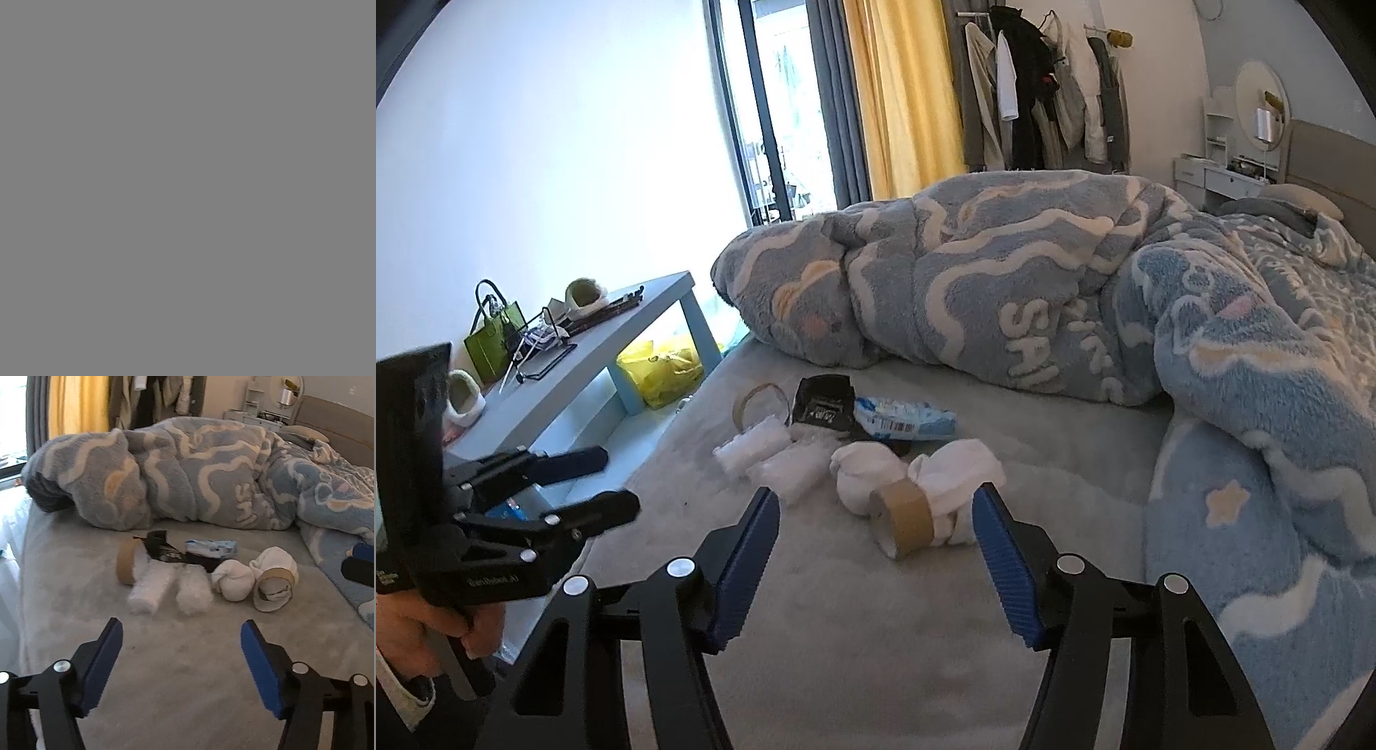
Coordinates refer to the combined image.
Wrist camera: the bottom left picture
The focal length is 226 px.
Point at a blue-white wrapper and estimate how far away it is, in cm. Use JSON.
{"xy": [211, 548], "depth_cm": 28.5}
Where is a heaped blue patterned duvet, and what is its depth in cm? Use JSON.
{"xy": [201, 483], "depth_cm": 34.8}
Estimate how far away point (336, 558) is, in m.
0.323
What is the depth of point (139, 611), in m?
0.223
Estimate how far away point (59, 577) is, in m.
0.248
